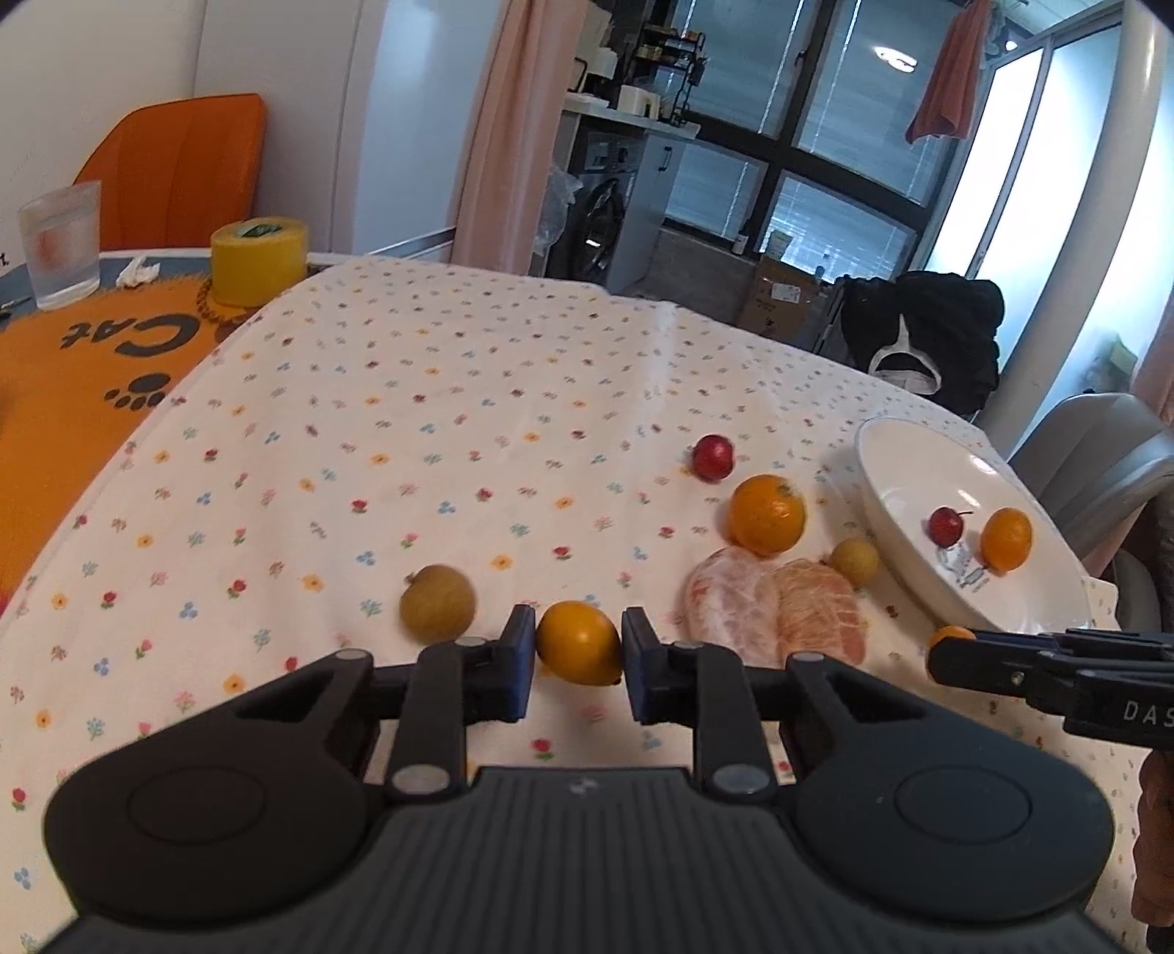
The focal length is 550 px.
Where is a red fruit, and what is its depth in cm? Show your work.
Pixel: (711, 452)
Opposite edges: (713, 434), (713, 481)
Size in the image = 481 - 434 = 47 px
True size ≈ 2.5 cm
Depth = focal length · true size / size in the image = 550 · 2.5 / 47 = 29.3 cm
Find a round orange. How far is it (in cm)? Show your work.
Pixel: (577, 641)
Opposite edges: (578, 601), (578, 683)
Size in the image = 683 - 601 = 82 px
True size ≈ 2.1 cm
Depth = focal length · true size / size in the image = 550 · 2.1 / 82 = 14.1 cm
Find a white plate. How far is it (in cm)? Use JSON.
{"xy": [915, 472], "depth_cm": 33.6}
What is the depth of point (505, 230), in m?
1.120
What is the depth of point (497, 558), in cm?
21.6
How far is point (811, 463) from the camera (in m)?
0.335
